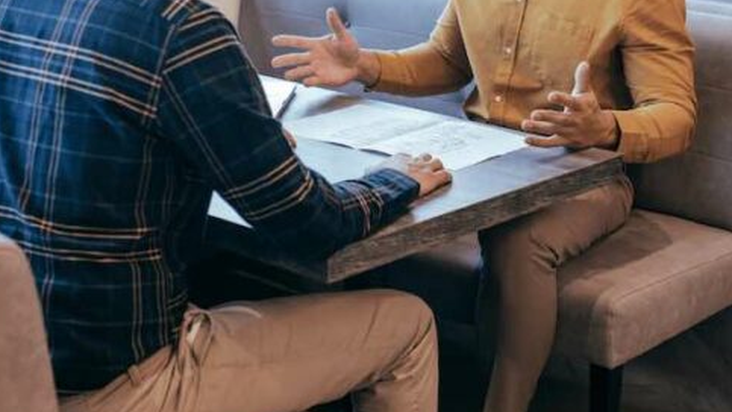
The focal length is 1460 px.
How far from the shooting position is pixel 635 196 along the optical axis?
2.73 meters

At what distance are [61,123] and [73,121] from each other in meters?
0.02

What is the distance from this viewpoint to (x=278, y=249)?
5.86 ft

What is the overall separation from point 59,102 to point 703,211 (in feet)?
4.57

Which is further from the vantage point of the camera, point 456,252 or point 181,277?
point 456,252

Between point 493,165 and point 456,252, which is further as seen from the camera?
point 456,252

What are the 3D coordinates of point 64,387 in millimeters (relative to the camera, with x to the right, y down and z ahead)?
(-350, 209, 1705)

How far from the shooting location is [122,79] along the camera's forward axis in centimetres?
161

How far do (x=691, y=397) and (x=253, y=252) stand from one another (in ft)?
4.78

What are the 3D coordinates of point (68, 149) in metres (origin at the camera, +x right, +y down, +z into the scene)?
(-0.33, -0.06, 1.64)

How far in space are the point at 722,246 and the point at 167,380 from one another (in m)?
1.20

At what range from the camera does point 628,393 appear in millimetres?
3011

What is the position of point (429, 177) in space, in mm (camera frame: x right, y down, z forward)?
(85, -38, 1954)

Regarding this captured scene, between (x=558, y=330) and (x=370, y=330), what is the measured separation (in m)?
0.59

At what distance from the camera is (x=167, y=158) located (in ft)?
5.51

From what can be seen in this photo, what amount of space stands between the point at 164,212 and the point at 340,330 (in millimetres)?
320

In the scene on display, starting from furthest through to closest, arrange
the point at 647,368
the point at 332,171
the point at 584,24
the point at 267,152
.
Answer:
the point at 647,368 → the point at 584,24 → the point at 332,171 → the point at 267,152

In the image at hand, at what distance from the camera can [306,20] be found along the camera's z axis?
126 inches

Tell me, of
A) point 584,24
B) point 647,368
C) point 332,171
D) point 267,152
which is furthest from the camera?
point 647,368

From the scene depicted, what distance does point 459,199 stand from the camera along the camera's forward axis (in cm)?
194

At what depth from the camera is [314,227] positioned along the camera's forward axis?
5.68 feet

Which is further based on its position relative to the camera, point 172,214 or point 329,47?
point 329,47

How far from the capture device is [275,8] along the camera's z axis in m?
3.29
